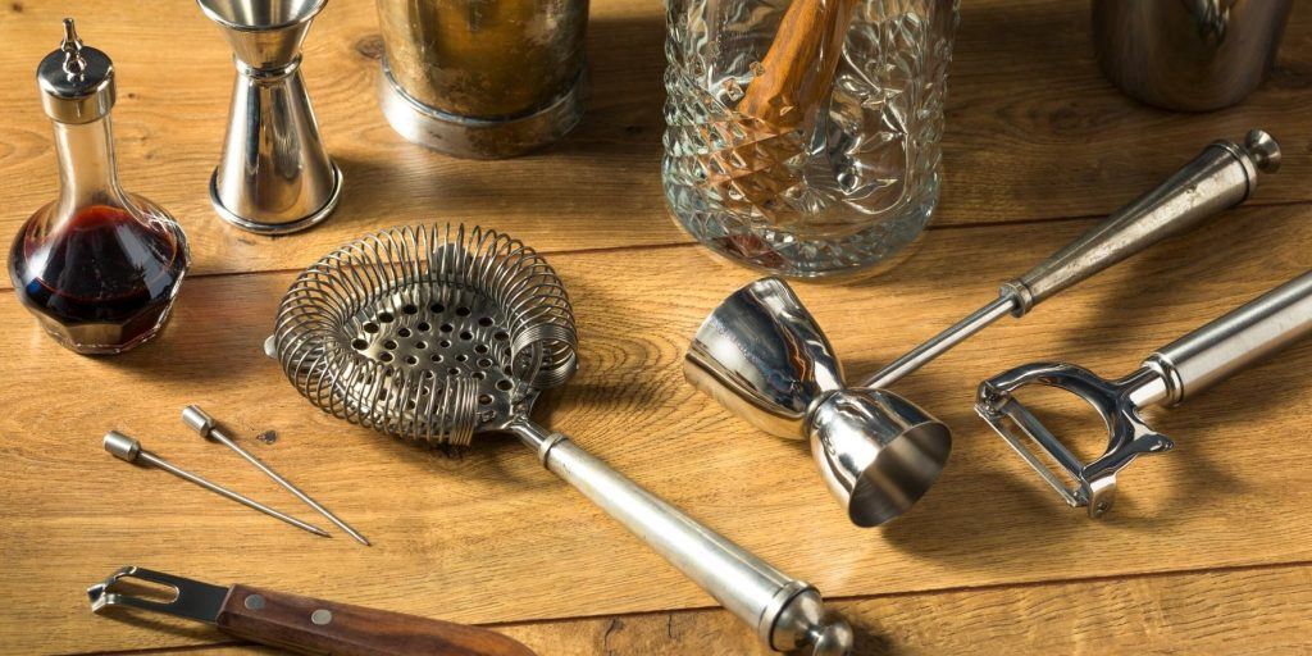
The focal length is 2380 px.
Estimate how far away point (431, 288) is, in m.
0.782
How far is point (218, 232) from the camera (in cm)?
80.7
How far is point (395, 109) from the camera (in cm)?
84.7
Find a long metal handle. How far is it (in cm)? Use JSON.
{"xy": [1112, 240], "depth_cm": 79.5}
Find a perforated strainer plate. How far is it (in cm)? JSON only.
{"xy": [426, 329], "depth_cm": 77.4}
